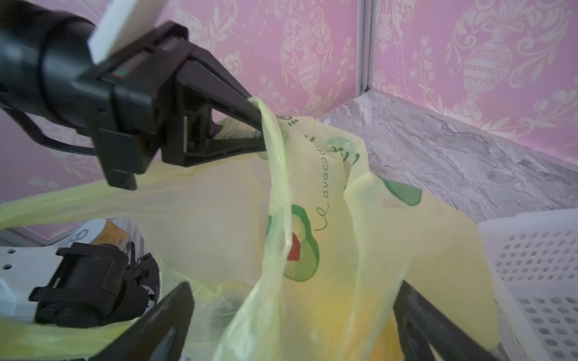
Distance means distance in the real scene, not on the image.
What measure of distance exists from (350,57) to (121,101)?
0.708m

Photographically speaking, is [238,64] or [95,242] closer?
[95,242]

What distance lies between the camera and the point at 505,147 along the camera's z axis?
1.343ft

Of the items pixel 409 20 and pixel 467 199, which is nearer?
pixel 467 199

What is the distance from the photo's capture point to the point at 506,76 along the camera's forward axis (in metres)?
0.400

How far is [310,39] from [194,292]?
60.5 cm

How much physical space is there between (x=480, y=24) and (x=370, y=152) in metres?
0.307

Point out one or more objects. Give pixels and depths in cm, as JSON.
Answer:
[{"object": "round tin", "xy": [106, 234], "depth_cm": 40.1}]

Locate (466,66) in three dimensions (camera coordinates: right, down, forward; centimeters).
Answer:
(39.1, -22.9, 45.1)

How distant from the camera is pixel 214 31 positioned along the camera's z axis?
449 mm

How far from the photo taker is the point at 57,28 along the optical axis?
105 millimetres

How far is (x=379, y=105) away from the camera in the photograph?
23.83 inches

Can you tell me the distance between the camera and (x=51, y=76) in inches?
4.02

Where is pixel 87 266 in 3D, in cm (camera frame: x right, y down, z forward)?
(-25.4, 10.6, 25.4)

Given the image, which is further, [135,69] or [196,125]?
[196,125]

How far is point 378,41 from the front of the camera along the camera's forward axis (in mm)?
619

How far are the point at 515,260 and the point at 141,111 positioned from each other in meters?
0.384

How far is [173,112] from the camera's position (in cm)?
11.8
